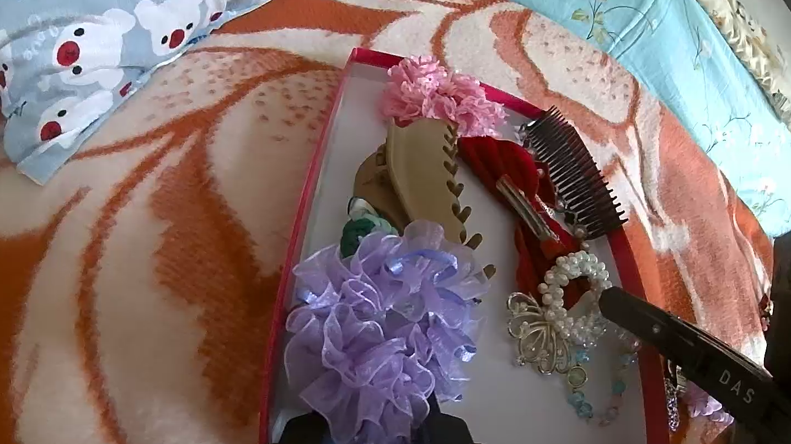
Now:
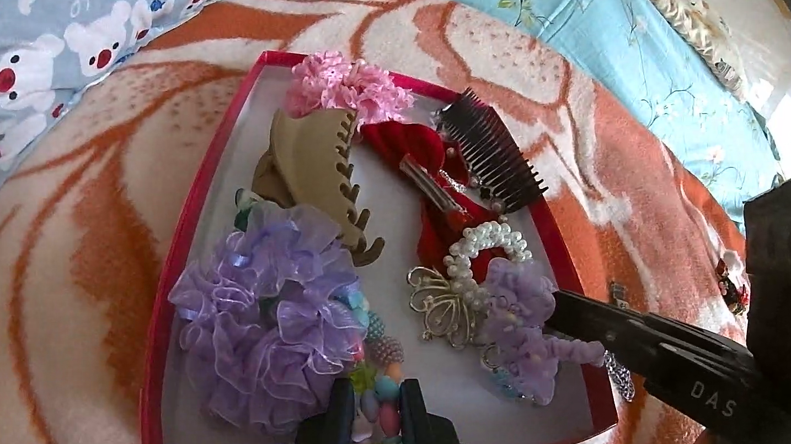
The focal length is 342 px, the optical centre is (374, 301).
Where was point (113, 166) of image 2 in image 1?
[196, 155]
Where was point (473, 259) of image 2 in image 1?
[563, 287]
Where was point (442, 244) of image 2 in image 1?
[534, 270]
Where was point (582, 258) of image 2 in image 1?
[646, 287]
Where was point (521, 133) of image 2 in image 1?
[595, 154]
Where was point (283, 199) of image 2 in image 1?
[393, 213]
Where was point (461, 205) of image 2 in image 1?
[554, 232]
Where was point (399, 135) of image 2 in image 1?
[494, 153]
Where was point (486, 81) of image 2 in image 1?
[561, 96]
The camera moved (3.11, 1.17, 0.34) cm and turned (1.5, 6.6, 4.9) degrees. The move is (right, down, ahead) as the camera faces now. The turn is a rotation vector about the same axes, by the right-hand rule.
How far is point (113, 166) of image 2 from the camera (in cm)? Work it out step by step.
In image 1: (196, 155)
Lens distortion: too large to triangulate
Estimated depth ≈ 15.1 cm
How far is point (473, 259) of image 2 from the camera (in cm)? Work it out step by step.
In image 1: (563, 287)
Lens distortion: too large to triangulate
Estimated depth ≈ 17.9 cm
